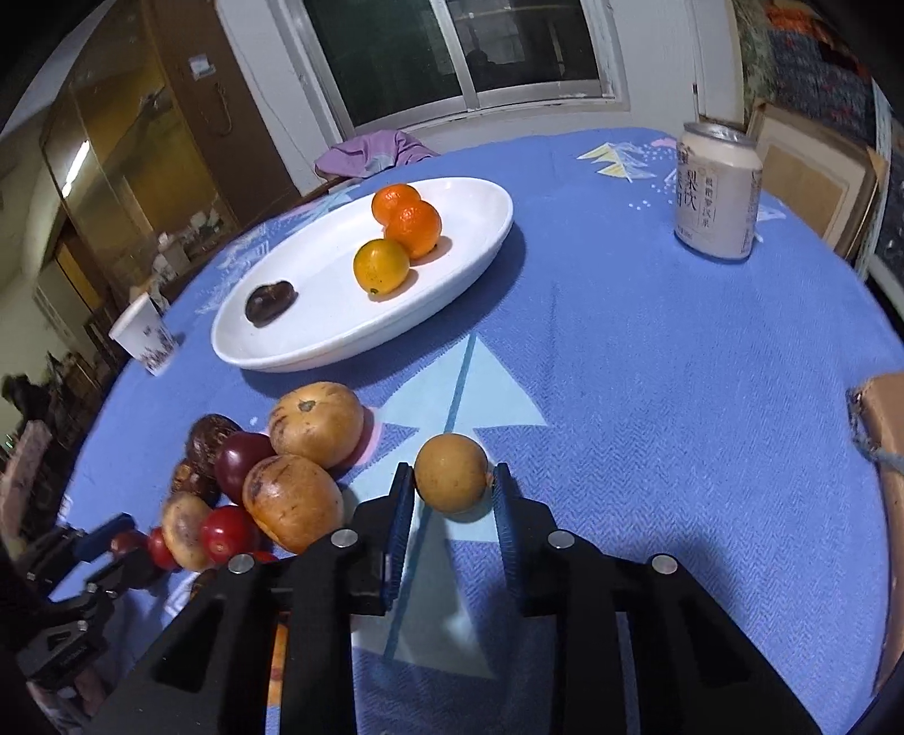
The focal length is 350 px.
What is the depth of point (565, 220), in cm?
25.4
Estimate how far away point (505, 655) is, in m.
0.091
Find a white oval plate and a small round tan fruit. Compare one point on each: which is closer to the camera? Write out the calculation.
White oval plate: pixel (317, 355), depth ≈ 16.9 cm
Small round tan fruit: pixel (450, 475), depth ≈ 11.3 cm
Depths: 11.3 < 16.9
Answer: small round tan fruit
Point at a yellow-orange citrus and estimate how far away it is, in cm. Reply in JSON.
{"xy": [381, 267], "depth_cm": 20.9}
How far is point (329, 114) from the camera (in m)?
1.053
